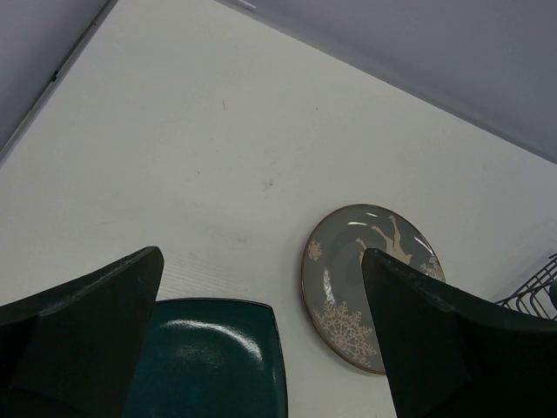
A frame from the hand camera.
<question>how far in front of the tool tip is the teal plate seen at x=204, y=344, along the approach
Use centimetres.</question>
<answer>3.3</answer>
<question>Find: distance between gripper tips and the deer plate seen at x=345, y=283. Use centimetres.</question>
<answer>30.4</answer>
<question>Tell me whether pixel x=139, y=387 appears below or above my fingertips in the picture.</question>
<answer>below</answer>
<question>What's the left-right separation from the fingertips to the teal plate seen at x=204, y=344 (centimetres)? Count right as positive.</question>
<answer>-6.4</answer>
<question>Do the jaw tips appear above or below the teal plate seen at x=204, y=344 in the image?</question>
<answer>above</answer>
